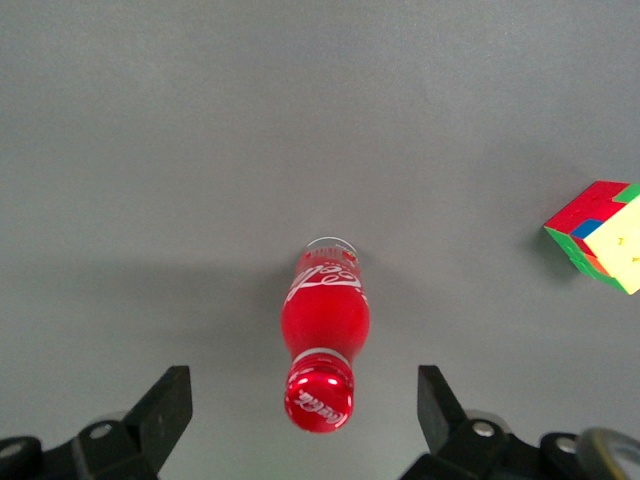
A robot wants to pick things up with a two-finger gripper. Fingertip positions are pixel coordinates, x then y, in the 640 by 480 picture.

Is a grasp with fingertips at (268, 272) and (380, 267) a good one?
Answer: No

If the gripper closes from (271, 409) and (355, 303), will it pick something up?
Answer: Yes

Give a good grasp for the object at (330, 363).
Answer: [[268, 342], [375, 346]]

